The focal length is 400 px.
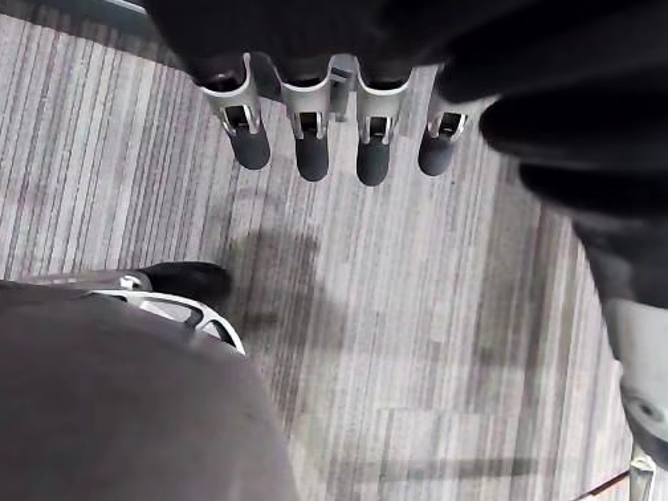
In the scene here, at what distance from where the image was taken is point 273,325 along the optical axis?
574mm

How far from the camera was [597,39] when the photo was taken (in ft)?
0.172

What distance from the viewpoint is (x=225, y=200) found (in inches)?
22.29

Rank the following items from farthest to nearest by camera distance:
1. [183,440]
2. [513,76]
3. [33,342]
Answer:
[33,342] > [183,440] > [513,76]

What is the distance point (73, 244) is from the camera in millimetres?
513

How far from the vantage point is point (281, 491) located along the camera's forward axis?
0.504ft

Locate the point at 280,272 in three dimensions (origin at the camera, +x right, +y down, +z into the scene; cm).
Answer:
(-7.6, 3.2, 58.1)

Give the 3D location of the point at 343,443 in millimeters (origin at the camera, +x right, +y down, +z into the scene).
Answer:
(16, 293, 598)

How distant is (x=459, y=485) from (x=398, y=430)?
0.158m

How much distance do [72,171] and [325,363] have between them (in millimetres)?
410

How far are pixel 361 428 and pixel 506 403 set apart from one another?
10.75 inches

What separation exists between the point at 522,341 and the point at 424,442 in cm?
24.9

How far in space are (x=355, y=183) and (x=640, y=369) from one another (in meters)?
0.549

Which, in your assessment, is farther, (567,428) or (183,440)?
(567,428)

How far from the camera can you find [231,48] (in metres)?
0.087

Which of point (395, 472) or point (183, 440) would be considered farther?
point (395, 472)

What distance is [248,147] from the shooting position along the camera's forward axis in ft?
0.512

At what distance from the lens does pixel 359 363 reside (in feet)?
1.995

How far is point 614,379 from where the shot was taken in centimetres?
75.2

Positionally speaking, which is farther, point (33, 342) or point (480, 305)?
point (480, 305)

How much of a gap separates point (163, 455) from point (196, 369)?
0.051 meters

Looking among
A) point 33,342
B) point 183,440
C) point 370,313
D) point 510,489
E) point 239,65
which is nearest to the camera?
point 239,65

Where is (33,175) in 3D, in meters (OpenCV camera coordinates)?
(-0.354, -0.087, 0.505)
